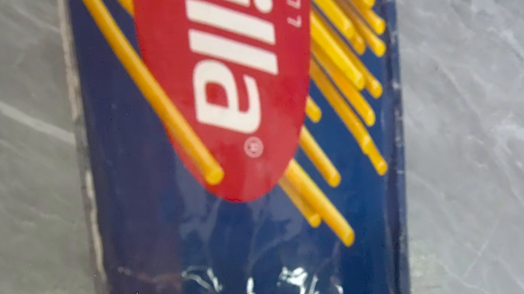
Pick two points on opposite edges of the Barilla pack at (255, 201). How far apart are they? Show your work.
Physical span ≈ 6.5 cm
Edge pixels: (92, 215), (404, 190)
Span in the image = sqrt((404 - 92)^2 + (215 - 190)^2) = 313 px
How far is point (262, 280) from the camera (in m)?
0.07
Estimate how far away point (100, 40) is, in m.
0.07
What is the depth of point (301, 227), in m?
0.07
